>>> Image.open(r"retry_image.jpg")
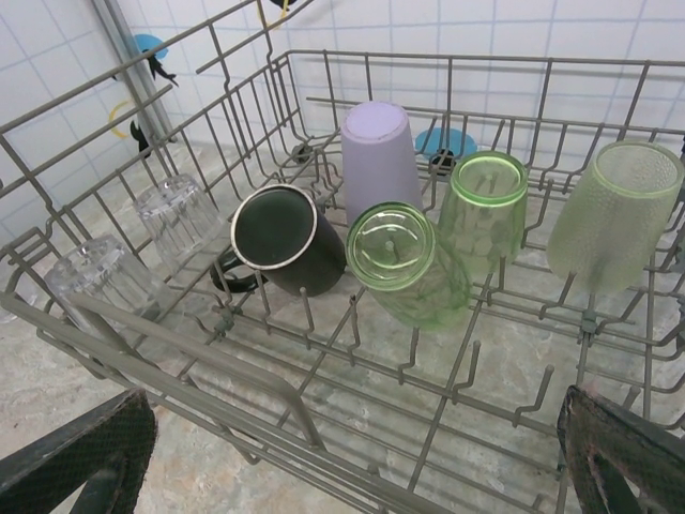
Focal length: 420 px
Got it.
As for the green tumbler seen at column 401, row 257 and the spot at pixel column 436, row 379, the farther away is the spot at pixel column 436, row 379.
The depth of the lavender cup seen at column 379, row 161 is 36.5 centimetres.
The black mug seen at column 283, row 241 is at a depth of 35.1 centimetres.
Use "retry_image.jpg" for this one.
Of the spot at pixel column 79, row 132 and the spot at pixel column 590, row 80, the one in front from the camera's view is the spot at pixel column 590, row 80.
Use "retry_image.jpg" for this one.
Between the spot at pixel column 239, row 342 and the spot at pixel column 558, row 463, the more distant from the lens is the spot at pixel column 239, row 342.
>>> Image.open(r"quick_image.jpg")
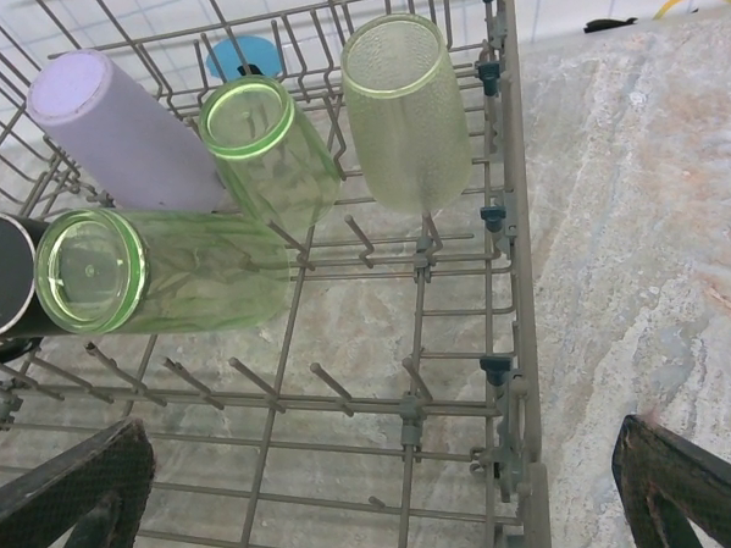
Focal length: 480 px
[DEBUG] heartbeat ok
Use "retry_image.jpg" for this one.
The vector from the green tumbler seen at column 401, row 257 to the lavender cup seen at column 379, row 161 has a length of 12.9 centimetres.
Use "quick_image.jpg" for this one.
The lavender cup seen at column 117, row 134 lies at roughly 31.0 centimetres from the camera.
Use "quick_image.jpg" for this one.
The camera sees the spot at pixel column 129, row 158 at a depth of 32.6 centimetres.
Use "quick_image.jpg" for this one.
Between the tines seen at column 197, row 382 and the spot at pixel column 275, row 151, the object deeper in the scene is the tines seen at column 197, row 382.
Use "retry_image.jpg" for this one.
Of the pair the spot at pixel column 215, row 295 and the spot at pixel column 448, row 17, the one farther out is the spot at pixel column 448, row 17.
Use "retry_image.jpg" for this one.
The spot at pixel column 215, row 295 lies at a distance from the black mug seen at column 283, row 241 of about 11.3 centimetres.
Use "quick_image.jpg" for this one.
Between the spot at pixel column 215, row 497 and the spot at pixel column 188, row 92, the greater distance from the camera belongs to the spot at pixel column 188, row 92.
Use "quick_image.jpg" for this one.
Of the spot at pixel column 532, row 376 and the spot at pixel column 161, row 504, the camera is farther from the spot at pixel column 161, row 504.
